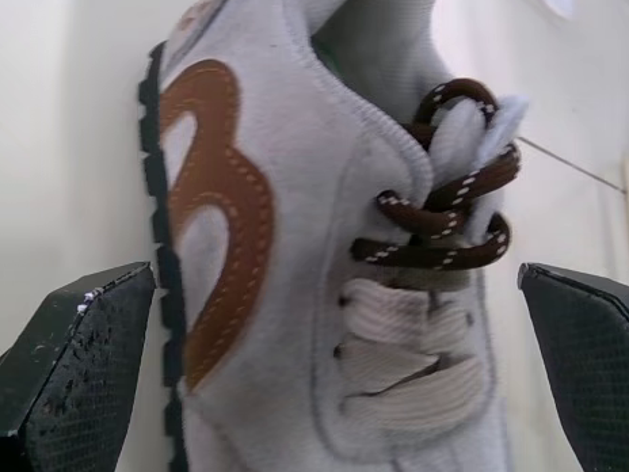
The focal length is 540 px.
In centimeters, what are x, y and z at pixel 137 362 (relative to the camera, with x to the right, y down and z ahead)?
(-3.2, 2.3, 9.4)

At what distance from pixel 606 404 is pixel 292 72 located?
76 mm

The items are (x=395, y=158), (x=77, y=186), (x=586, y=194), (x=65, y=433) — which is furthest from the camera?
(x=586, y=194)

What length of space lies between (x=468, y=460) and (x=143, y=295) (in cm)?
7.0

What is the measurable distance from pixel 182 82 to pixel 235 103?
22 millimetres

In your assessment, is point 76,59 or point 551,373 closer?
point 551,373

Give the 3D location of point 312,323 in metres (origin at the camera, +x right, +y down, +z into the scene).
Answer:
(0.000, 0.016, 0.100)

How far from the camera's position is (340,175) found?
0.317 feet

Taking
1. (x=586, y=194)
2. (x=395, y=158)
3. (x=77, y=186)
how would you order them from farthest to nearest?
(x=586, y=194) → (x=77, y=186) → (x=395, y=158)

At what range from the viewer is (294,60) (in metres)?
0.10

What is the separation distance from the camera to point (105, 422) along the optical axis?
0.248 ft

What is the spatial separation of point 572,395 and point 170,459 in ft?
0.27

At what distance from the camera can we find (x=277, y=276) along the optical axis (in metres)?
0.10

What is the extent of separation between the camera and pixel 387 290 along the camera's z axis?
0.308 ft

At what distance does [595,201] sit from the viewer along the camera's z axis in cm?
29.0

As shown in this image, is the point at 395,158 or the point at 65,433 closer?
the point at 65,433

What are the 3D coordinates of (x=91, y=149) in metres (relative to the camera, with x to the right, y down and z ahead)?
(-0.058, -0.023, 0.138)

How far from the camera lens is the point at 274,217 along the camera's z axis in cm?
9.9

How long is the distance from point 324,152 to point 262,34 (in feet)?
0.10

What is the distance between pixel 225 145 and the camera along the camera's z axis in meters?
0.11

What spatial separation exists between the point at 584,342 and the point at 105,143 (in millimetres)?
120

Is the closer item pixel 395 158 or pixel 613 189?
pixel 395 158

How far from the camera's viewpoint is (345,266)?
0.10 metres
